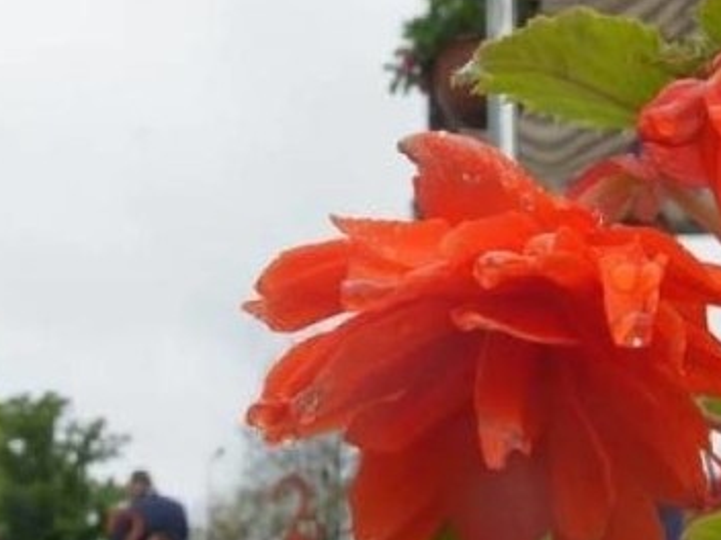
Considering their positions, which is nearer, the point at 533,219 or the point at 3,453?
the point at 533,219

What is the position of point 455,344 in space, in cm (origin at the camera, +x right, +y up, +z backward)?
(2, -2, -39)

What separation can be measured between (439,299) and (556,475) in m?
0.05

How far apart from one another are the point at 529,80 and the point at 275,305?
0.14 m

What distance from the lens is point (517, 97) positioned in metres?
0.51

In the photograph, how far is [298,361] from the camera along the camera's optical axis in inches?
16.0

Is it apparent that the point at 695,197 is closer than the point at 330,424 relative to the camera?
No

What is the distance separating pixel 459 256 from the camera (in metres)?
0.38

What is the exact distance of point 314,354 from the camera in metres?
0.40

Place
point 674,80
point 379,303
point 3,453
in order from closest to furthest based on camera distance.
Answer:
point 379,303
point 674,80
point 3,453

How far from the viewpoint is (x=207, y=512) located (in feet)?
105

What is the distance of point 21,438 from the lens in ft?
150

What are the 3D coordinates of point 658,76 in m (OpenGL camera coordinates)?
(0.09, 0.06, -0.50)

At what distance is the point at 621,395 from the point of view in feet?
1.29

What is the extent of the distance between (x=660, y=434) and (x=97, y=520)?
40486 millimetres

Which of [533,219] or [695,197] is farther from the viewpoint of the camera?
[695,197]

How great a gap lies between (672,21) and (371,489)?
16.4 ft

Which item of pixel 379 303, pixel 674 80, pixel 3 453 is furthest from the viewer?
pixel 3 453

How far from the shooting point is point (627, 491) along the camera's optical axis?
403 millimetres

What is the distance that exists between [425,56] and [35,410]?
141ft

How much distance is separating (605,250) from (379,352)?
0.06m

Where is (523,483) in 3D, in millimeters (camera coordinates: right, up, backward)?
(40, -53, -404)

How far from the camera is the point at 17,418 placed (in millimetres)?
45773
